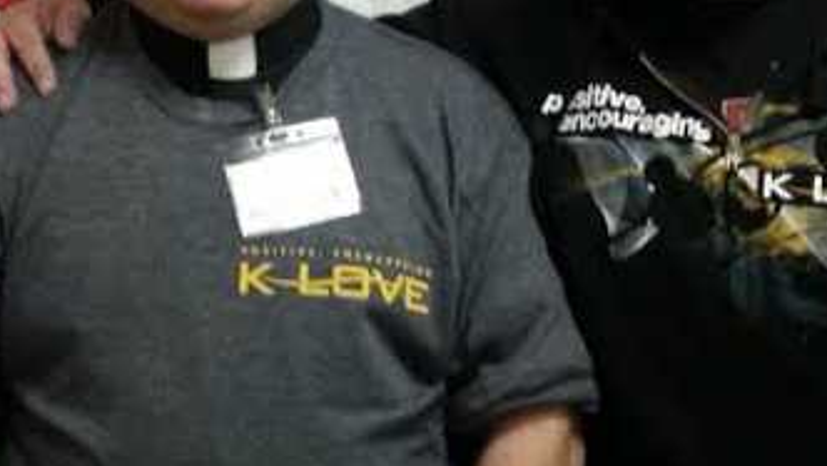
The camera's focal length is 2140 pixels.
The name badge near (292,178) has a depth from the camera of 162.7cm.
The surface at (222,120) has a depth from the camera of 164.6cm.
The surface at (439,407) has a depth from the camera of 165.2cm.
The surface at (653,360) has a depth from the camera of 165.6cm.
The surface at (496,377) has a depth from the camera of 163.2cm.
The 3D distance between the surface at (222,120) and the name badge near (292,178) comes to 7.2cm.
